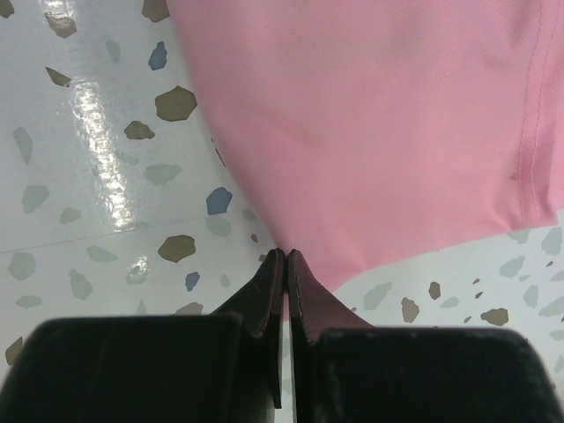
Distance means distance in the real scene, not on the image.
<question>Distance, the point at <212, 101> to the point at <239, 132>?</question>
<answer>1.8 centimeters.</answer>
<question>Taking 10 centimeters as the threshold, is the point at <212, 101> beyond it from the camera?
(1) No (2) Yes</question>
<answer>(2)</answer>
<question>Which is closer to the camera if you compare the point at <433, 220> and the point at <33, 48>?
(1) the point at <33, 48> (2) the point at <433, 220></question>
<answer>(1)</answer>
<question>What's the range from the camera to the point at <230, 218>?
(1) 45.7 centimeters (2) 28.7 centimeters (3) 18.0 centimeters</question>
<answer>(3)</answer>
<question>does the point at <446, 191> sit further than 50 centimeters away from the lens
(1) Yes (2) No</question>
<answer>(2)</answer>
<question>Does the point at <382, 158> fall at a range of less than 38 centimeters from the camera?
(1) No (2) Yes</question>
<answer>(2)</answer>
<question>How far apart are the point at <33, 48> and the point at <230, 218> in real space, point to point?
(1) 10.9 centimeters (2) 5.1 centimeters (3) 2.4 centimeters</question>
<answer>(1)</answer>
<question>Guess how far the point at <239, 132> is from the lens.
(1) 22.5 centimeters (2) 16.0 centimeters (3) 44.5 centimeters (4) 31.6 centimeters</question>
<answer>(2)</answer>
